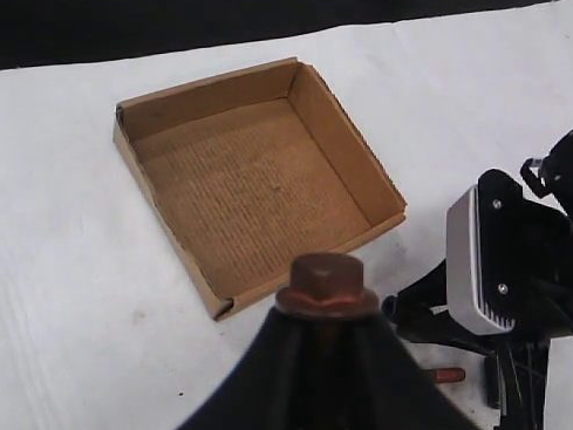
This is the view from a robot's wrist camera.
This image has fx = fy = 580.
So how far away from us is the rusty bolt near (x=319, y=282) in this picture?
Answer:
I'd say 109 mm.
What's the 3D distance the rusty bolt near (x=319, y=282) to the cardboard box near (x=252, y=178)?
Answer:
My estimate is 328 mm.
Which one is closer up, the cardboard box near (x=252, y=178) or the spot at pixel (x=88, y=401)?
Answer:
The nearer one is the spot at pixel (x=88, y=401).
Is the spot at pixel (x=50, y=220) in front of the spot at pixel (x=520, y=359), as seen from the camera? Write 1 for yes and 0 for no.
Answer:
0
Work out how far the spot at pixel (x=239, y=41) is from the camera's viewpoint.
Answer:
Approximately 493 mm.
